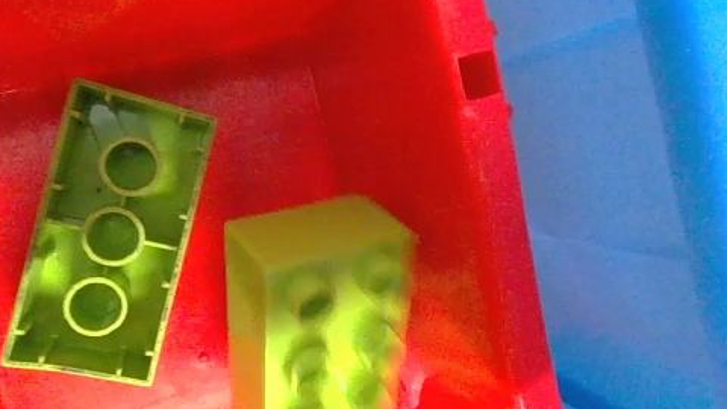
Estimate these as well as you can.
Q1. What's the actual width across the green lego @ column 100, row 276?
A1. 31 millimetres

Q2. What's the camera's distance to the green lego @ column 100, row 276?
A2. 129 millimetres

